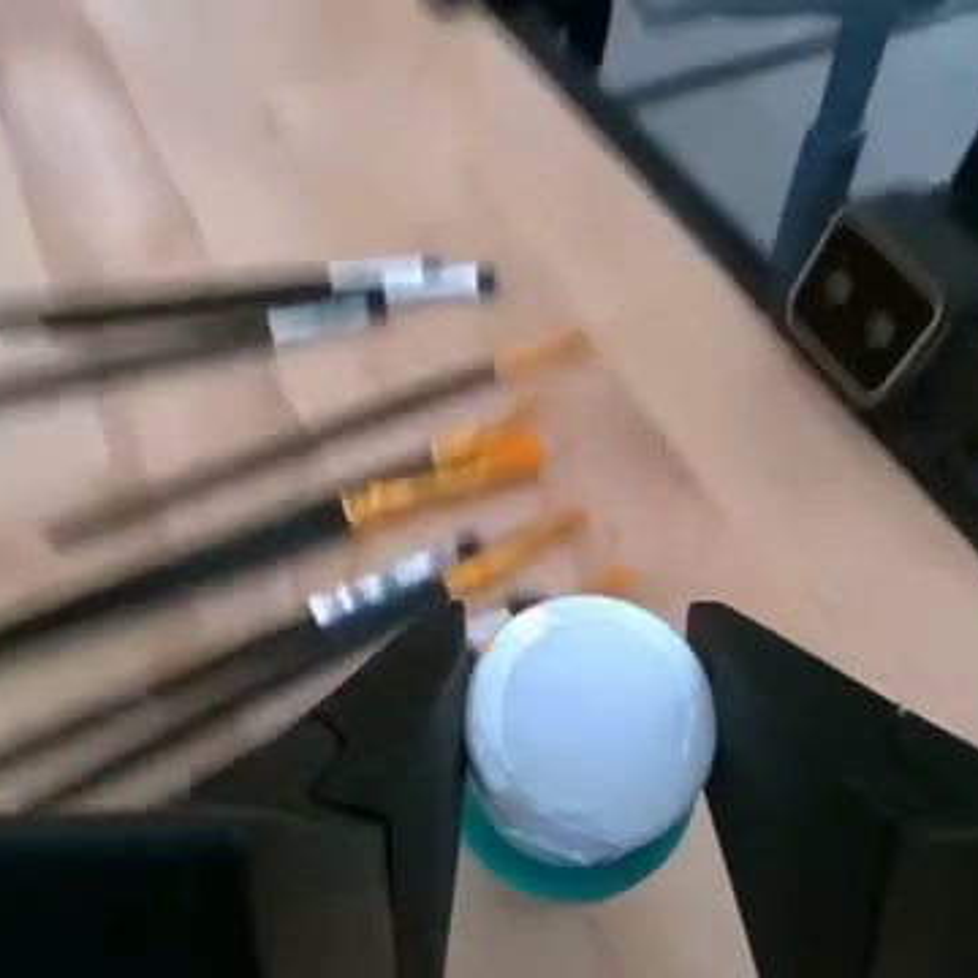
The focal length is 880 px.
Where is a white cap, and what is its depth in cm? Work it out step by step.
Location: (588, 718)
Opposite edges: (562, 599), (619, 857)
Size in the image = √((619 − 562)² + (857 − 599)²) = 264 px
Physical size ≈ 2.7 cm
Depth = focal length × physical size ÷ size in the image = 880 × 2.7 ÷ 264 = 9.0 cm
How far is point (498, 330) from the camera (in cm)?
27.9
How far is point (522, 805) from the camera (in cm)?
8.9
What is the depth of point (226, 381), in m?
0.263
